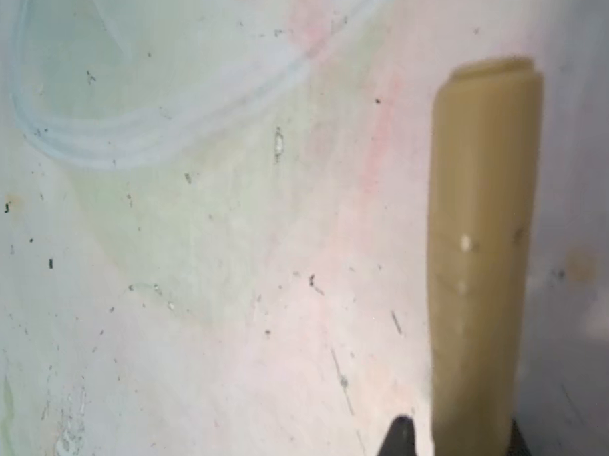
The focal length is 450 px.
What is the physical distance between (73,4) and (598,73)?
206mm

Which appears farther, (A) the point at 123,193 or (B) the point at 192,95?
(A) the point at 123,193

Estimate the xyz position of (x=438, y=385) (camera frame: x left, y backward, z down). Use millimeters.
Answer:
(-21, -69, 23)

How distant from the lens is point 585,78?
6.7cm

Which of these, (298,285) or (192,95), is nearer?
(298,285)

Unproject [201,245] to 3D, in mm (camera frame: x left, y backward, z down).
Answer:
(31, -168, 5)

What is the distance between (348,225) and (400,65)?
0.131 ft

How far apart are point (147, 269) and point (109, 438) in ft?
0.317

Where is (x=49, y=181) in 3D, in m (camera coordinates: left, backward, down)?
(0.112, -0.255, -0.022)

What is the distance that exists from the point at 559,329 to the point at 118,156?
0.571 feet

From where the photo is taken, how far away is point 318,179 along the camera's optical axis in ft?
0.398

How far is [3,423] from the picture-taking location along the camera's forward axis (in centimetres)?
38.0

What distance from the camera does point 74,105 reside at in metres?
0.222

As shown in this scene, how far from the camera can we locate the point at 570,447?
0.081m

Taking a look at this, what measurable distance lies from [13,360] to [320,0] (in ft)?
1.018

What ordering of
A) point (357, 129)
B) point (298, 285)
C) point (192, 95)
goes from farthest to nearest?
point (192, 95) > point (298, 285) > point (357, 129)

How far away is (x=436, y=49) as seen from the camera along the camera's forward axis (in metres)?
0.088

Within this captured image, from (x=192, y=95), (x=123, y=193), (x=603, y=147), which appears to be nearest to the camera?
(x=603, y=147)

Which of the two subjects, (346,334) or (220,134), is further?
(220,134)

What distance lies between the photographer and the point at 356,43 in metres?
0.104

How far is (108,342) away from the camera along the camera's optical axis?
0.236m

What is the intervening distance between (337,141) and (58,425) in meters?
0.257

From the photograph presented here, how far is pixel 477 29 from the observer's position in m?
0.080
